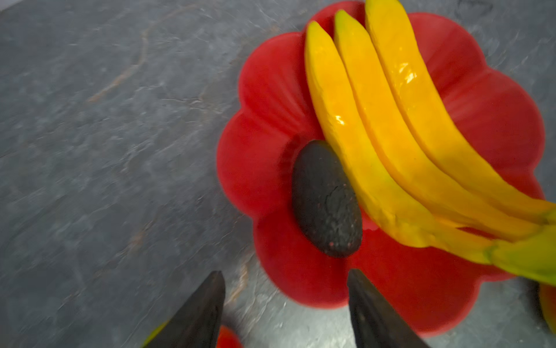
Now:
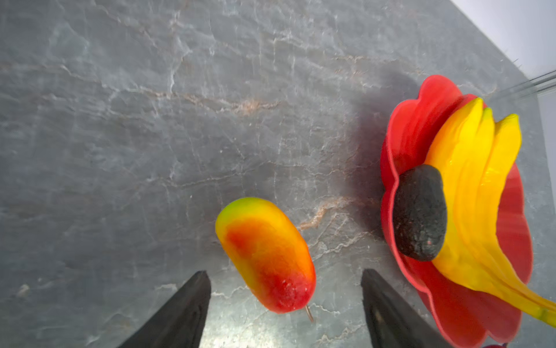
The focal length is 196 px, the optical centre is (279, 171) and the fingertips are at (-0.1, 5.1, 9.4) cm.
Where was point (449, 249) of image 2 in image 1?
[383, 211]
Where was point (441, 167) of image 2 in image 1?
[329, 128]
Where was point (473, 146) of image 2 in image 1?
[347, 71]
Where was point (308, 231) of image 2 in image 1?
[241, 296]
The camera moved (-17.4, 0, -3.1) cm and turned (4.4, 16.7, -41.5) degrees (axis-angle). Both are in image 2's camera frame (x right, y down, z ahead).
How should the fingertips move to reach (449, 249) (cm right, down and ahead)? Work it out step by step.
Same point in image 1: (383, 211)
Lens distortion: small
With the camera's turn undone = (383, 211) rotated by (-4.4, -16.7, 41.5) degrees = (271, 260)
Shift in x = 271 - 449 = -178 px
Pixels from centre = 271 - 279 = -8 px
Depth = (focal length * move right - pixels from centre * move ahead) / shift = (196 * (-17.4) - (-8) * (-3.1)) / (-178) = (-3410.4 - 24.8) / (-178) = -3435.2 / (-178) = 19.3 cm
Right of the camera ~ 16.8 cm
Down from the camera ~ 7.2 cm
From the fingertips = (right, down, depth) - fingertips = (16.8, 7.2, 19.3) - (-0.1, 5.1, 9.4) = (16.9, 2.1, 9.9) cm
If I closed now, would that point be between the fingertips? no
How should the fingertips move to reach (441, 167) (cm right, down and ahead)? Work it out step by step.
Same point in image 1: (329, 128)
Lens distortion: small
With the camera's turn undone = (329, 128) rotated by (-4.4, -16.7, 41.5) degrees = (285, 166)
Shift in x = 285 - 441 = -156 px
Pixels from centre = 285 - 279 = 6 px
Depth = (focal length * move right - pixels from centre * move ahead) / shift = (196 * (-17.4) - 6 * (-3.1)) / (-156) = (-3410.4 - (-18.6)) / (-156) = -3391.8 / (-156) = 21.7 cm
Right of the camera = (x - centre x) * depth / focal length = (441 - 279) * 21.7 / 196 = 17.9 cm
Down from the camera = (y - centre y) * depth / focal length = (167 - 171) * 21.7 / 196 = -0.4 cm
From the fingertips = (right, down, depth) - fingertips = (17.9, -0.4, 21.7) - (-0.1, 5.1, 9.4) = (18.0, -5.5, 12.3) cm
If I closed now, would that point be between the fingertips? no
